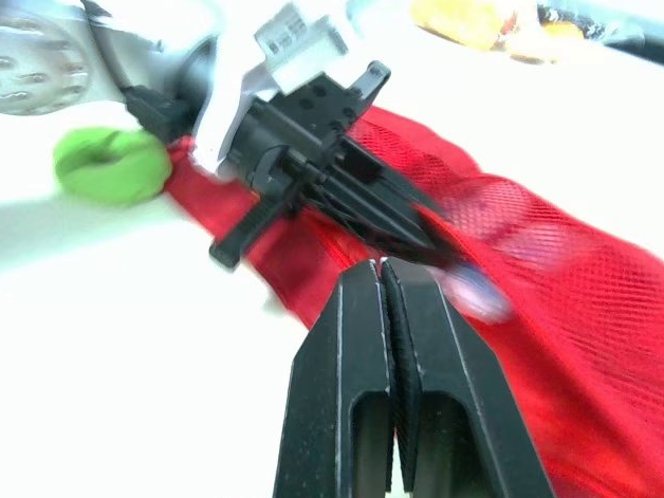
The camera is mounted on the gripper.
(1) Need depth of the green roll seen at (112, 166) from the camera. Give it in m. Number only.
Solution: 0.233
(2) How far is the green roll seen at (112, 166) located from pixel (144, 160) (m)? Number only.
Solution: 0.017
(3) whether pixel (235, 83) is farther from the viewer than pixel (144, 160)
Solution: No.
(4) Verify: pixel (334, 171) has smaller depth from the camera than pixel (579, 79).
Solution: Yes.
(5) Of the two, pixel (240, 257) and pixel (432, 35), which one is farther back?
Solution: pixel (432, 35)
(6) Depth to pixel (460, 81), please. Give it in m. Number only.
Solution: 0.453
